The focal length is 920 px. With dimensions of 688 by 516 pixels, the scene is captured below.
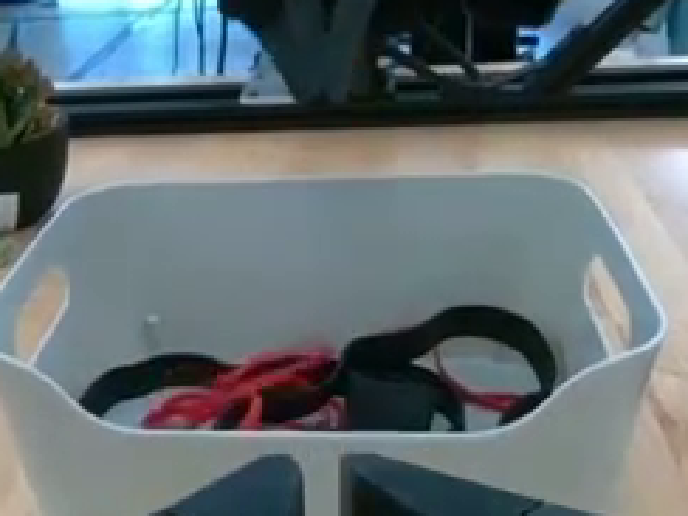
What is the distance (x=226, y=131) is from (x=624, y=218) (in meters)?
0.303

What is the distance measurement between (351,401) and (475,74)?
1.546 ft

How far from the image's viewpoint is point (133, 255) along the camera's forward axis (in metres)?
0.365

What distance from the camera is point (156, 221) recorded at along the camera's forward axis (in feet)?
1.190

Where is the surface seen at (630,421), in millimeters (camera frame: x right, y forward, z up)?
(78, 262, -46)

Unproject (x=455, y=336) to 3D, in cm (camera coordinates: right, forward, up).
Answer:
(4.3, 36.8, -3.2)

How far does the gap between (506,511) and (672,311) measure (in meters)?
0.368

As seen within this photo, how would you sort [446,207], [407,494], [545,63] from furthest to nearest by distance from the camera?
[545,63], [446,207], [407,494]

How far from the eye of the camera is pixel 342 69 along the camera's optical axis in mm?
330

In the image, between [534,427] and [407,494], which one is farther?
[534,427]

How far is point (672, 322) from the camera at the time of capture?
1.364 ft

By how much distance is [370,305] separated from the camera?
1.233ft

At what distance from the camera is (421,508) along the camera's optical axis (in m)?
0.079

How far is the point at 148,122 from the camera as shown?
27.35 inches

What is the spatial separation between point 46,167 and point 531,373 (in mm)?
313

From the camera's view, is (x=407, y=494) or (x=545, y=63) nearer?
(x=407, y=494)

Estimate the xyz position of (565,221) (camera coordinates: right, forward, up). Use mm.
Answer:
(78, 343, 12)

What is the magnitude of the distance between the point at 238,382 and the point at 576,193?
5.52 inches

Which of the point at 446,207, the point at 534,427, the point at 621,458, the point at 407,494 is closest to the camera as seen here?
the point at 407,494

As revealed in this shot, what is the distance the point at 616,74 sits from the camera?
2.364 feet

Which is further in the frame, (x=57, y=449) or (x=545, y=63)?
(x=545, y=63)

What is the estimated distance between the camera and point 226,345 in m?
0.383

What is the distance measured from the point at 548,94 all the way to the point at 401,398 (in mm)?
418
